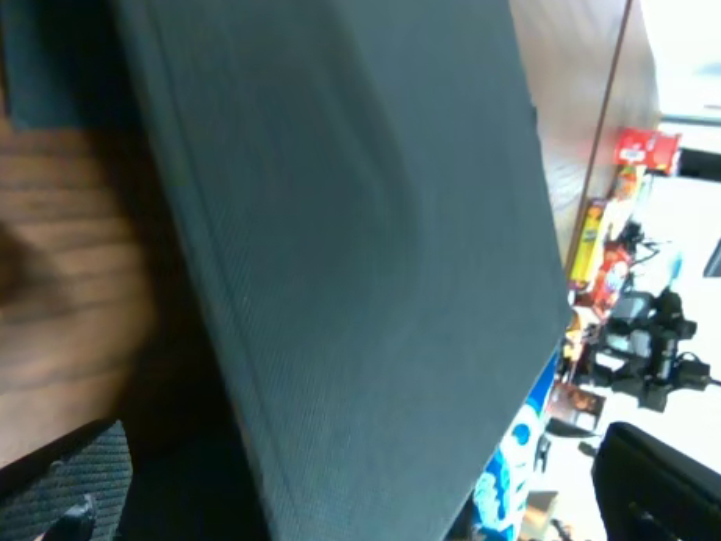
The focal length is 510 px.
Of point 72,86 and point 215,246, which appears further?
point 72,86

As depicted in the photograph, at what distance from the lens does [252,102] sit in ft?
0.300

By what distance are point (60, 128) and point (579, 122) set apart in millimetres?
576

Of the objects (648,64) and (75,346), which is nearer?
(75,346)

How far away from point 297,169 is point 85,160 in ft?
0.159

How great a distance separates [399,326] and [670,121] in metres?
2.254

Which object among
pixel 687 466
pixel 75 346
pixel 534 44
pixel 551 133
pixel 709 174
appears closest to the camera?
pixel 687 466

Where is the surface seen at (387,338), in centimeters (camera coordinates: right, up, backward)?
(0.6, -1.5, -11.2)

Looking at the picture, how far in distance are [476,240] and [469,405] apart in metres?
0.051

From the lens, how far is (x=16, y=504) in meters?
0.067

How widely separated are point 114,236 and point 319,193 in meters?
0.053

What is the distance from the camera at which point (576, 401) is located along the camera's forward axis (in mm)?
887

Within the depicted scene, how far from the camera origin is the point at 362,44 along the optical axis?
122 millimetres

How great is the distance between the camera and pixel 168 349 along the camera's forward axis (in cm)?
14.3

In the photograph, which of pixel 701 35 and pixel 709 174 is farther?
pixel 709 174

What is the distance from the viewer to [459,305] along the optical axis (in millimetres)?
143

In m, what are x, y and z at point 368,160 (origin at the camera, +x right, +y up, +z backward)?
(0.002, 0.025, -0.117)

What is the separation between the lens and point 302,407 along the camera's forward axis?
0.087m

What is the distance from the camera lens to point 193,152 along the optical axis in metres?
0.081

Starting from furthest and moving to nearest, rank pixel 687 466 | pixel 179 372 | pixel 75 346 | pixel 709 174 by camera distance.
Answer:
pixel 709 174
pixel 179 372
pixel 75 346
pixel 687 466

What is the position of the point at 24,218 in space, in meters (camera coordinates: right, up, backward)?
(-0.068, 0.011, -0.101)

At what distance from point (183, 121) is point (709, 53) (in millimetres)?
1508

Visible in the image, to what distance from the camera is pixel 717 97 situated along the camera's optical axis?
1640 mm
